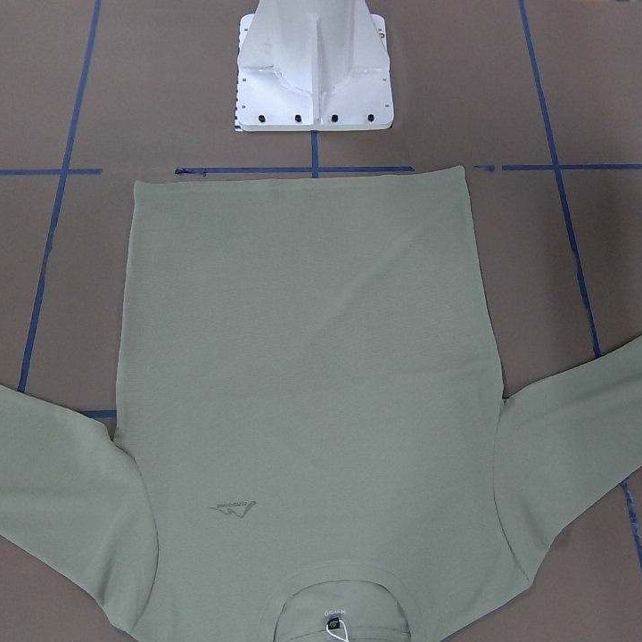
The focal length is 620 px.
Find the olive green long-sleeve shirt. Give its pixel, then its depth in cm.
(306, 435), 81.3 cm
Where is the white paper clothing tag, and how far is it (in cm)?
(336, 628), 71.8 cm
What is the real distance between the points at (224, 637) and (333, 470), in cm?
22.8
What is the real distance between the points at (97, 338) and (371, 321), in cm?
38.4
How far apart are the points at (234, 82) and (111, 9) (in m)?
0.292
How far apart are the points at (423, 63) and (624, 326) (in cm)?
58.9
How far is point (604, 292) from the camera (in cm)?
93.0
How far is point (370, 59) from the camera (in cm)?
105.8
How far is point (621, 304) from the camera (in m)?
0.924
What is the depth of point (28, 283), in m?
0.886
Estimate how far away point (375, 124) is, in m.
1.027
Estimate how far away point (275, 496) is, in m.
0.779
